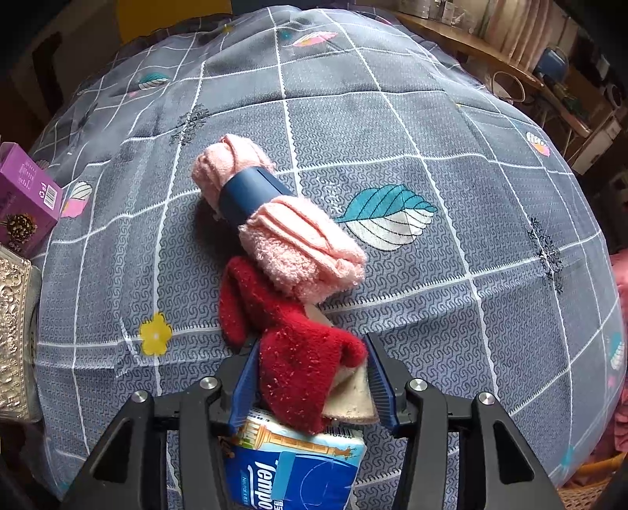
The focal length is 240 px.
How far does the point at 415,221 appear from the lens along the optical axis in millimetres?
152

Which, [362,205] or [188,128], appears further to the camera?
[188,128]

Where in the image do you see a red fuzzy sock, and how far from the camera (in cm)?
(290, 353), 9.2 cm

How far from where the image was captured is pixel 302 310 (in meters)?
0.107

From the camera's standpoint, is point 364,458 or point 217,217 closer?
point 364,458

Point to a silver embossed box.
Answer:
[12,337]

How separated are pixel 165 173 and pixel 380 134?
0.195m

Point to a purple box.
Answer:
[26,195]

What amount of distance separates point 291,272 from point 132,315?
12.5cm

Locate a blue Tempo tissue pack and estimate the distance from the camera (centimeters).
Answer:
(290,467), 8.0 centimeters

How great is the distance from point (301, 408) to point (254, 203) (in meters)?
0.097

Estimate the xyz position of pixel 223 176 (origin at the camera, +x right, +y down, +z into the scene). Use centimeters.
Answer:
(-4.9, -5.3, 11.9)

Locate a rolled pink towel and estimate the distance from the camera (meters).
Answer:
(274,223), 0.108 meters

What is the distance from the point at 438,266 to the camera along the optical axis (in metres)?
0.141

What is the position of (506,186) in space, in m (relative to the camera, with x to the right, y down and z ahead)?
(0.190, -0.085, 0.167)

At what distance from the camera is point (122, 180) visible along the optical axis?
17.3 centimetres

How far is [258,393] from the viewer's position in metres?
0.098

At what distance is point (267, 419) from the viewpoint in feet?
0.301

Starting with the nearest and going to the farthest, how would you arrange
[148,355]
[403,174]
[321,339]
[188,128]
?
1. [321,339]
2. [148,355]
3. [403,174]
4. [188,128]

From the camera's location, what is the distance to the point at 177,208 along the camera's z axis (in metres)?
0.160

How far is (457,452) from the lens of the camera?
9.8 cm

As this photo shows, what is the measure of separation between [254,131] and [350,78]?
0.135 meters

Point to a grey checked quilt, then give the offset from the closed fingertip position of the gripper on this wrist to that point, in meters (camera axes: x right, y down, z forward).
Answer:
(431, 137), offset (0.112, -0.166, 0.052)
